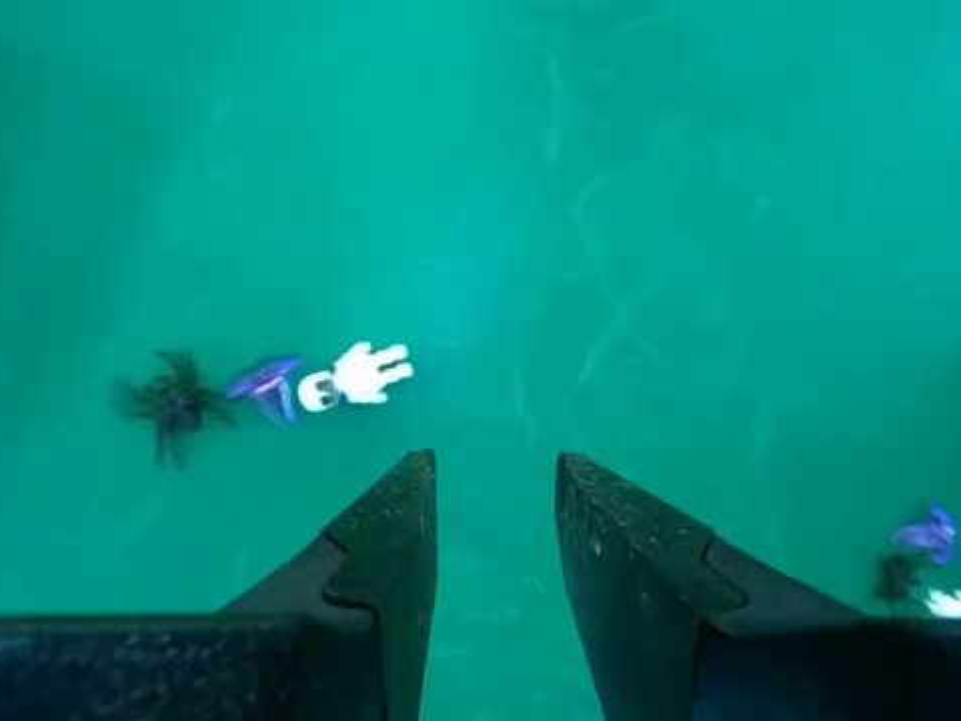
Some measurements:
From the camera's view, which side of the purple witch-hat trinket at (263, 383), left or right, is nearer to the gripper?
right

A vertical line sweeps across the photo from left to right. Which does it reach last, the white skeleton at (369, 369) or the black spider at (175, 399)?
the white skeleton

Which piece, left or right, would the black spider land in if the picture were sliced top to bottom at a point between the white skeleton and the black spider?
left

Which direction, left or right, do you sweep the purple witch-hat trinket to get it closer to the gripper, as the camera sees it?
right

